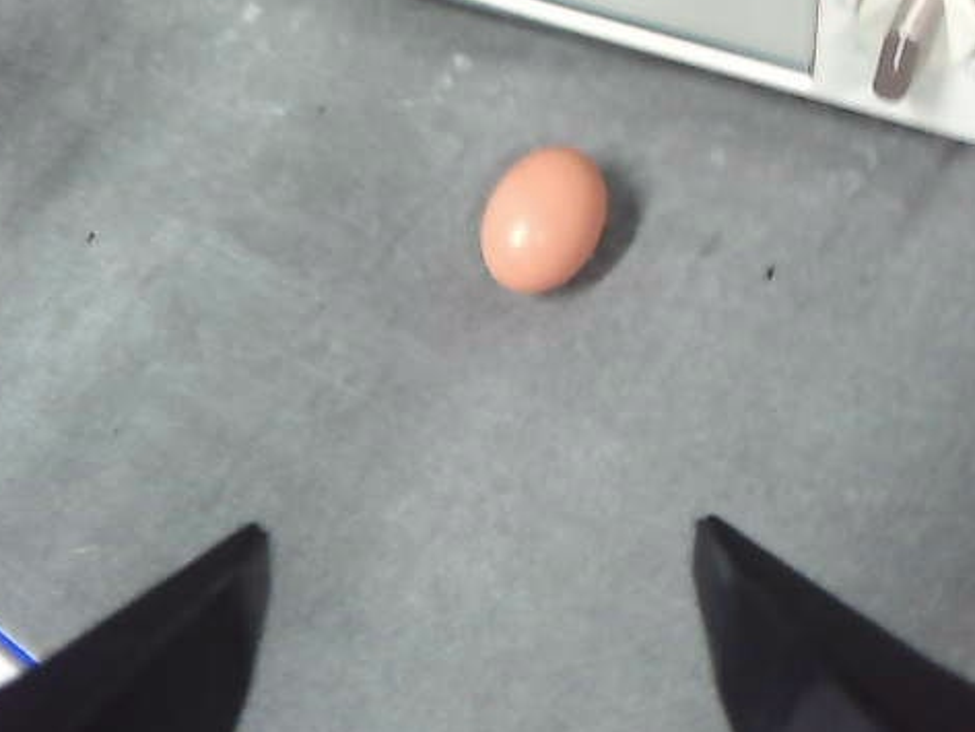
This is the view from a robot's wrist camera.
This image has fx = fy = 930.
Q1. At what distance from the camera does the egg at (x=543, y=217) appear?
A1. 330 mm

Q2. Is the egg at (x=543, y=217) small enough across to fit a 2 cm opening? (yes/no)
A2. no

